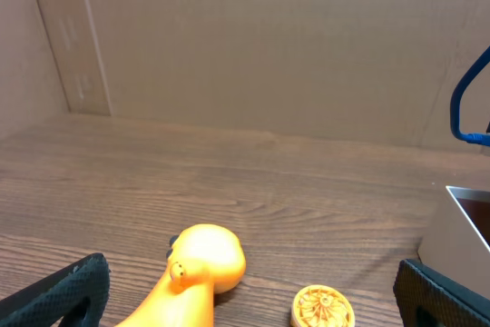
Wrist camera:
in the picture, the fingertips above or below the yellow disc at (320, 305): above
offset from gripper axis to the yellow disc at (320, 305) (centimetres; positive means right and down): (+5.7, +14.5)
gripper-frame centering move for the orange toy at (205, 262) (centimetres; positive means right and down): (-3.9, +10.4)
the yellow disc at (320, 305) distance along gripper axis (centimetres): 10.1
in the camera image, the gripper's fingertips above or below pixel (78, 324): above
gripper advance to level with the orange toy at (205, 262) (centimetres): 10.9
